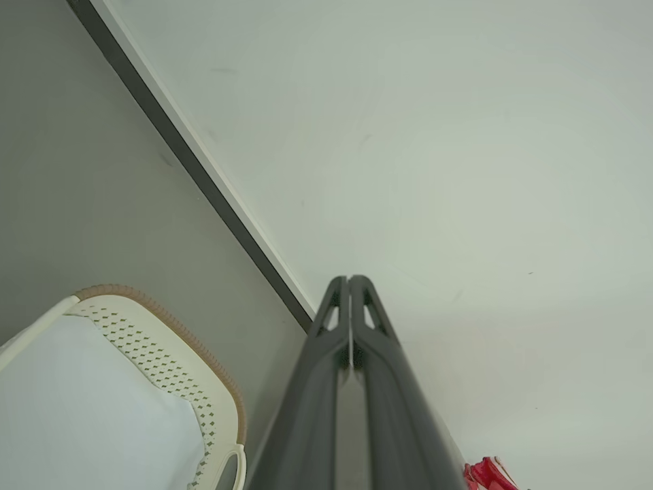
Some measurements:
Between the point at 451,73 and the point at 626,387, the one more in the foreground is the point at 451,73.
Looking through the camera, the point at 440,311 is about 825 mm away.
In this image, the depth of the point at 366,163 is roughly 651 mm.
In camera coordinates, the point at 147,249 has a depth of 594 mm.
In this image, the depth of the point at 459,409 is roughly 1050 mm.
